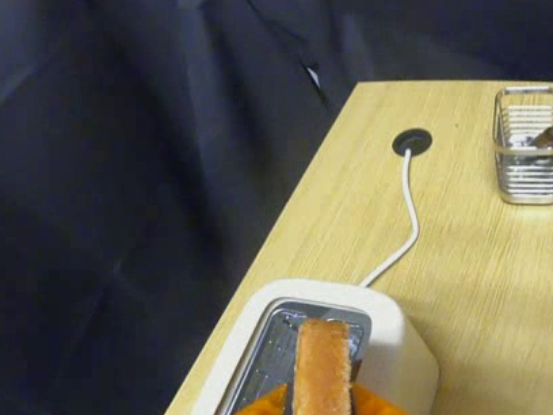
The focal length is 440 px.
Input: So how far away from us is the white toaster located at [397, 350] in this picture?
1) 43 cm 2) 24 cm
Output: 2)
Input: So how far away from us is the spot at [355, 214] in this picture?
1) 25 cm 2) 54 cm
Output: 2)
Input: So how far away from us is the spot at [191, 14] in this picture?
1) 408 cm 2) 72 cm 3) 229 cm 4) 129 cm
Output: 2)
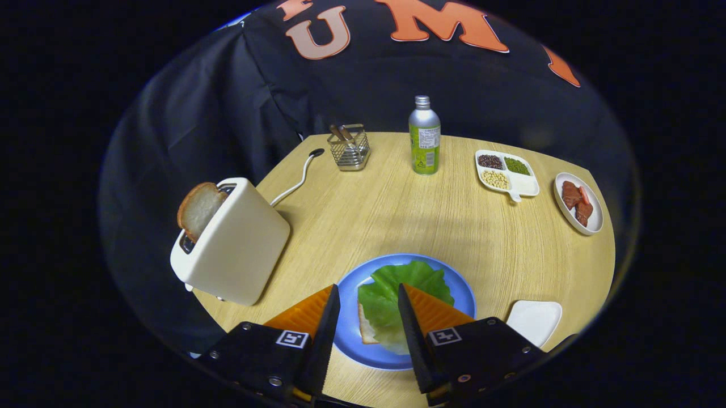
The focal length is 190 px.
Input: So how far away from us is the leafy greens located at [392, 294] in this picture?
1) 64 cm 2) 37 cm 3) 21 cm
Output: 3)
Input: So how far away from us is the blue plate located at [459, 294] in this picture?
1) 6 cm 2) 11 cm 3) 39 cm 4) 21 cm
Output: 4)
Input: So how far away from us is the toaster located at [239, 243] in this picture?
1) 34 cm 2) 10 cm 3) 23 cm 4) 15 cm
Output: 3)
